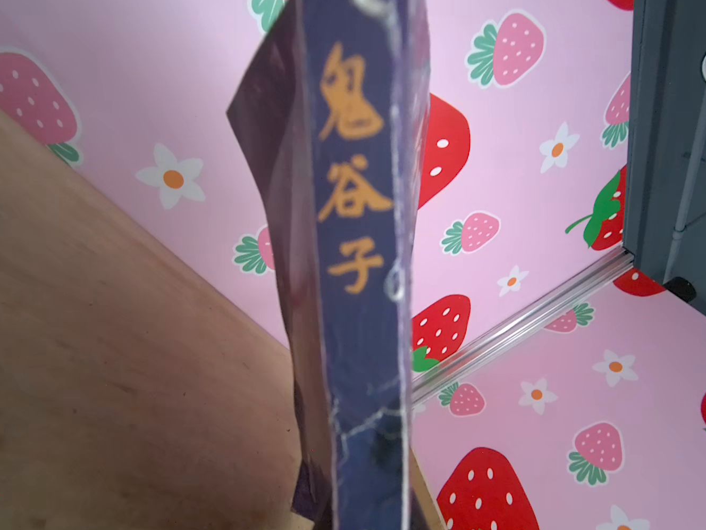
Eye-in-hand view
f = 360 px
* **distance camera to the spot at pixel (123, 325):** 18 centimetres.
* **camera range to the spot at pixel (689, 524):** 40 centimetres.
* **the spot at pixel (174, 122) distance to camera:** 36 centimetres.
